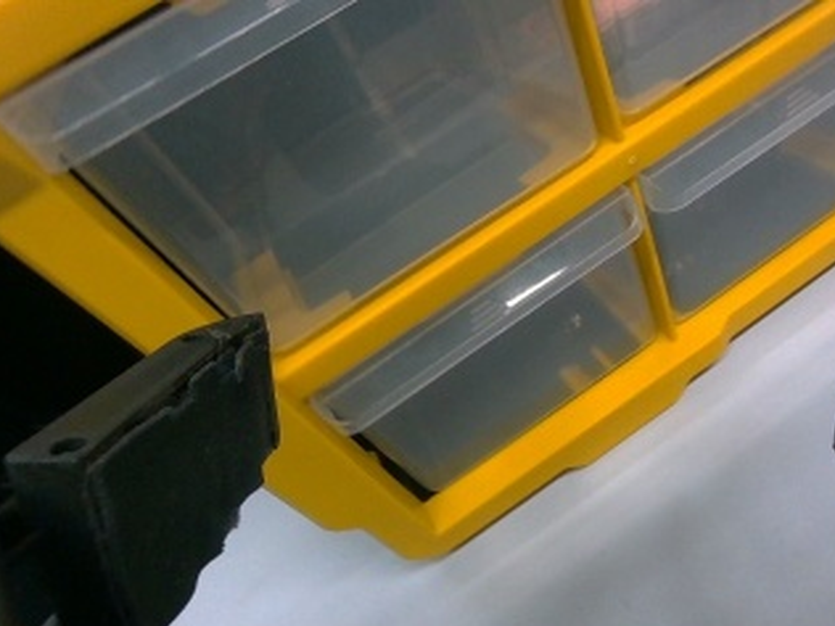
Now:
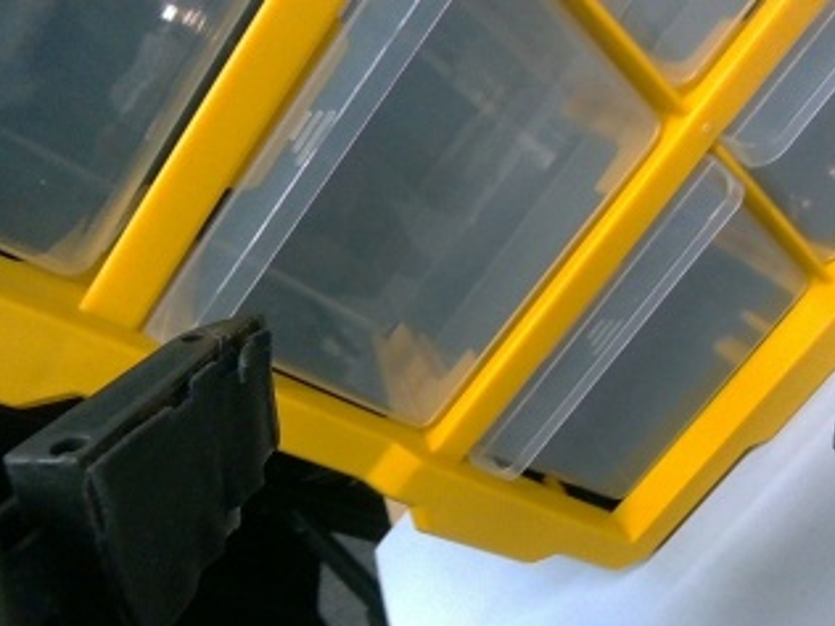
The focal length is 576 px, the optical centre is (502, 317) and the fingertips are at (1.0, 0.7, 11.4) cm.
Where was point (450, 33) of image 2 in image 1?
out of view
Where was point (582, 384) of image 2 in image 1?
[447, 358]
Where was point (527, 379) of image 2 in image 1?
[400, 334]
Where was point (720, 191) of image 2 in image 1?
[623, 221]
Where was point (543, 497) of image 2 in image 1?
[369, 465]
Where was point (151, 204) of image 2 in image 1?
out of view
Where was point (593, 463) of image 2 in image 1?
[417, 450]
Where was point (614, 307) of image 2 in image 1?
[501, 294]
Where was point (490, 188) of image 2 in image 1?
[410, 149]
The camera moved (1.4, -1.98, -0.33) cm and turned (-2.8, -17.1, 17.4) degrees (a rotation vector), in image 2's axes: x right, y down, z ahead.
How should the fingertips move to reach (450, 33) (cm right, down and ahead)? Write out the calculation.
Match in image 1: out of view, so can't triangulate
Depth by eye ≈ 12.6 cm
Right of the camera = (x − centre x) × depth ÷ focal length = (450 − 502) × 12.6 ÷ 576 = -1.1 cm
Down from the camera = (y − centre y) × depth ÷ focal length = (33 − 317) × 12.6 ÷ 576 = -6.2 cm
From the fingertips = (right, down, depth) − fingertips = (-1.1, -6.2, 12.6) − (1.0, 0.7, 11.4) = (-2.1, -6.9, 1.2) cm
Between the fingers? no
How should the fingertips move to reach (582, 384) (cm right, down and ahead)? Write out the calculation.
Match in image 1: (447, 358)
Lens distortion: small
With the camera's turn undone = (447, 358) rotated by (2.8, 17.1, -17.4) degrees = (629, 319)
Parallax in y = 319 − 384 = -65 px
Pixels from centre = 319 − 317 = 2 px
Depth = (focal length × move down − pixels from centre × move ahead) ÷ parallax = (576 × (-1.98) − 2 × (-0.33)) ÷ (-65) = (-1140.48 − (-0.66)) ÷ (-65) = -1139.82 ÷ (-65) = 17.5 cm
Right of the camera = (x − centre x) × depth ÷ focal length = (582 − 502) × 17.5 ÷ 576 = 2.4 cm
Down from the camera = (y − centre y) × depth ÷ focal length = (384 − 317) × 17.5 ÷ 576 = 2.0 cm
From the fingertips = (right, down, depth) − fingertips = (2.4, 2.0, 17.5) − (1.0, 0.7, 11.4) = (1.4, 1.3, 6.1) cm
Between the fingers? no
